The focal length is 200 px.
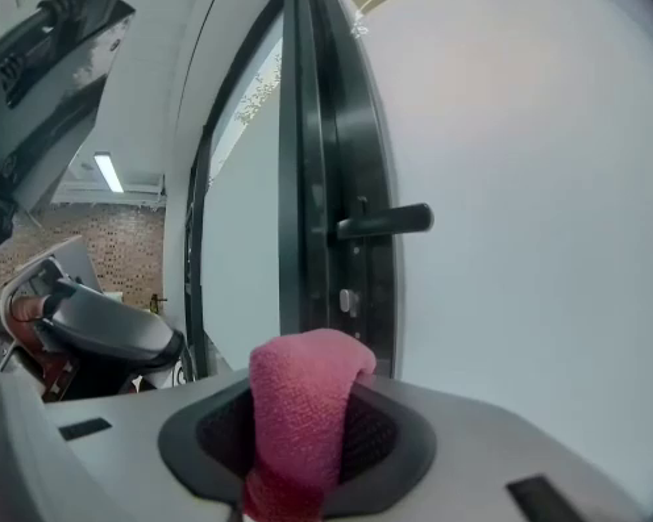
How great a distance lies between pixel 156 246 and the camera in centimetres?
260.0

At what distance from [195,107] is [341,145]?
6.452 feet

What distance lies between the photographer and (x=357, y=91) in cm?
27.0

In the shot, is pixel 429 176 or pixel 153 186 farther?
pixel 153 186

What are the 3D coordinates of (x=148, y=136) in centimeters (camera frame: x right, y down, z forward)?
(-193.3, -145.0, 148.3)

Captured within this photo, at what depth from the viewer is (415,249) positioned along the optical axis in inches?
9.20

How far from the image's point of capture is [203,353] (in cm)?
140.0

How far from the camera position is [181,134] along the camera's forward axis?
1570mm

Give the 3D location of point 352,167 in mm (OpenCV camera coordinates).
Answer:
(40, -137, 280)

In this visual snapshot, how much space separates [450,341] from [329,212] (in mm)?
215

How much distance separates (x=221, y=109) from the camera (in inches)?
52.03

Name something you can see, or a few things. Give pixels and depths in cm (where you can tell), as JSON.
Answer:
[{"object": "cloth", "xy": [300, 425]}, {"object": "handle", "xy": [383, 220], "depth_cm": 18.1}]

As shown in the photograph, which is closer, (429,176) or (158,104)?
(429,176)

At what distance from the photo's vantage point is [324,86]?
0.293 metres

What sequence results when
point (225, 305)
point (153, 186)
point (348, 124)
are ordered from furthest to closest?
point (153, 186), point (225, 305), point (348, 124)

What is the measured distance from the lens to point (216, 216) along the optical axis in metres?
1.058

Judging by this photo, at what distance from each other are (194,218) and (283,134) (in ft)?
5.004

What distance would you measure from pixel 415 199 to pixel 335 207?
105mm
